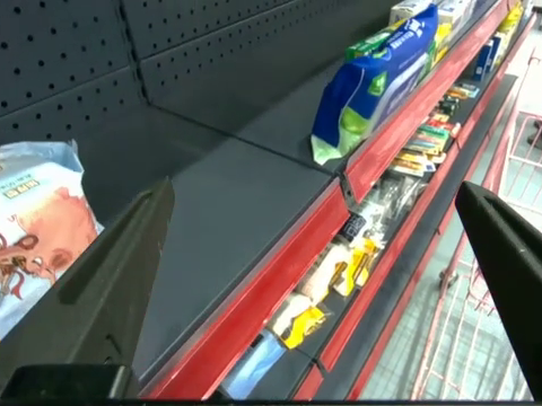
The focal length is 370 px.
Question: Calculate the distance from the spot at (355, 302) to the spot at (360, 153). [inches]
Answer: 17

Question: what depth is the spot at (355, 302) at
[inches]
Answer: 29

Question: If I'm looking through this camera, how far away is the spot at (529, 332), in inches?
Answer: 4

Question: Distance from camera to the spot at (360, 153) minus distance to the spot at (80, 201): what is it, in inches?
Answer: 6

Question: If I'm looking through this camera, how far away is the spot at (484, 337), in inches?
Answer: 46

Question: If I'm looking through this camera, how far away is the spot at (405, 252), in inches?
Answer: 50

Question: Give me the direct distance from the spot at (405, 252) to the spot at (529, 332). [inches]
Answer: 49

